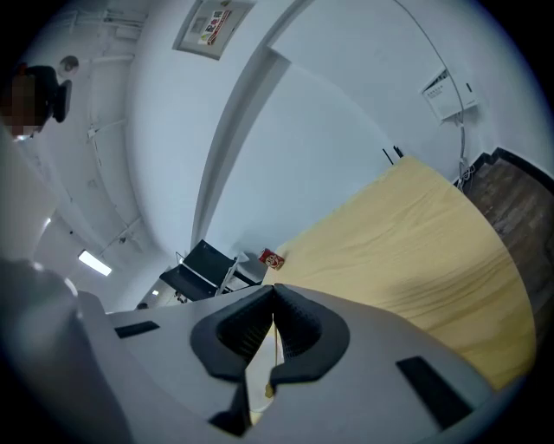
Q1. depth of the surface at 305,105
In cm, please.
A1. 62.9

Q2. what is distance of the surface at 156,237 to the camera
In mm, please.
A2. 2523

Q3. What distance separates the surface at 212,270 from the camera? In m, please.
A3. 1.271

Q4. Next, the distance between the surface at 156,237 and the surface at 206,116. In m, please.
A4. 3.273

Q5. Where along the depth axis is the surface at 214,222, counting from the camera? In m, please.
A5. 1.560

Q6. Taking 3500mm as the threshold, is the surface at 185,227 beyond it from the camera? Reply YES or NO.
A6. NO.

